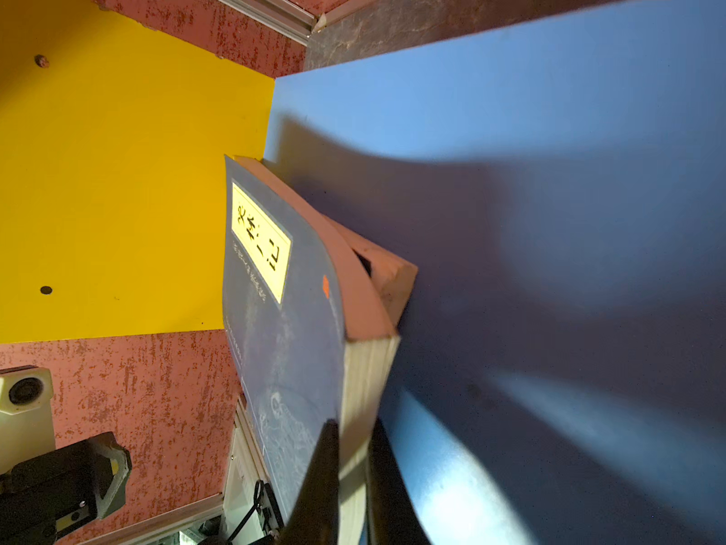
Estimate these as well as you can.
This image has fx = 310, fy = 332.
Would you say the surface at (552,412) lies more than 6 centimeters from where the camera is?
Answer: Yes
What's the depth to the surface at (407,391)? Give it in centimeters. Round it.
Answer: Approximately 11 centimeters.
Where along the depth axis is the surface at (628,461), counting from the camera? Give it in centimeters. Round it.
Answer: It's 7 centimeters away.
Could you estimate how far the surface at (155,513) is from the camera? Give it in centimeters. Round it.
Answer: Estimated at 70 centimeters.
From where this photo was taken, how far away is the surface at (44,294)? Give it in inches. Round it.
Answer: I'd estimate 8 inches.
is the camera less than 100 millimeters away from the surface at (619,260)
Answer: Yes
